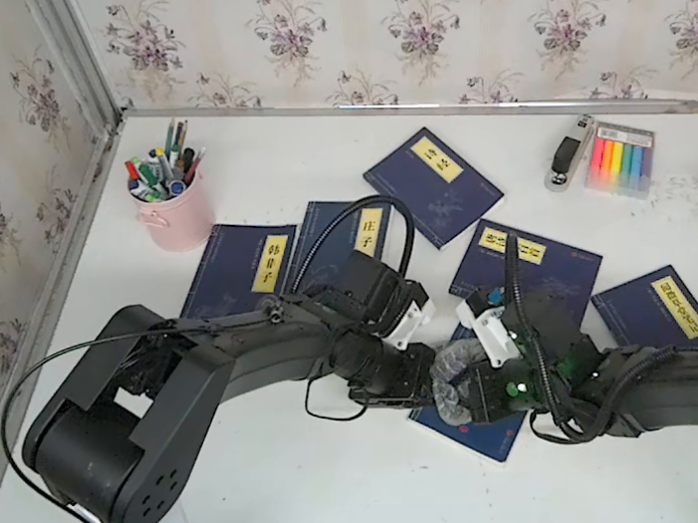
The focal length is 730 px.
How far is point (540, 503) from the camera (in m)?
0.838
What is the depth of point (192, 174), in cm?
100.4
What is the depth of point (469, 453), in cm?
86.8
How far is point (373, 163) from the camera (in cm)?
115.4
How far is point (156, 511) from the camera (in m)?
0.480
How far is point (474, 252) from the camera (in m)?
1.051
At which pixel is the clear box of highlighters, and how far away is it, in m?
(621, 159), 1.158 m
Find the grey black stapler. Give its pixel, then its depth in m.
(566, 163), 1.113 m
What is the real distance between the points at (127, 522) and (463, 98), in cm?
92.5
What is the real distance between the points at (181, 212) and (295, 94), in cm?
34.3
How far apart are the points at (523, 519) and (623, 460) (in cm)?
13.7
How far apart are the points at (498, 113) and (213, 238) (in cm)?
52.1
